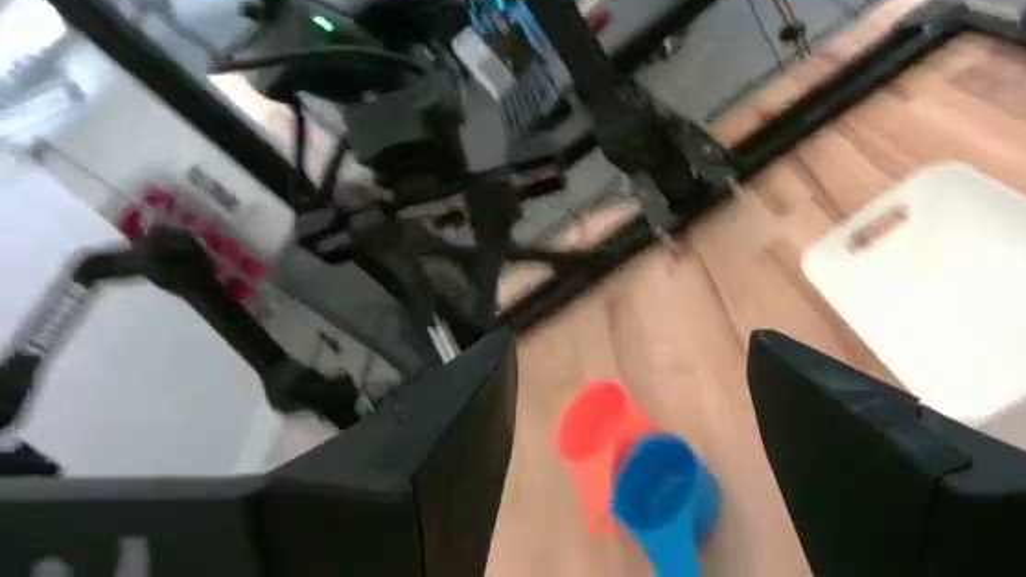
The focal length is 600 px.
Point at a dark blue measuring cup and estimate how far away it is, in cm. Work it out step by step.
Pixel: (665, 506)
Edges: (631, 533), (713, 477)
Size in the image = √((713 - 631)² + (533 - 477)²) = 99 px
Real size ≈ 7.7 cm
Distance from the camera = focal length × real size / size in the image = 600 × 7.7 / 99 = 46.7 cm
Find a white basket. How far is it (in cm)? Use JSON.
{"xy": [1004, 306], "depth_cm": 42.9}
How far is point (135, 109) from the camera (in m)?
4.35
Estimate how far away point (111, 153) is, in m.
4.18
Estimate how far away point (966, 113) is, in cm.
59.1
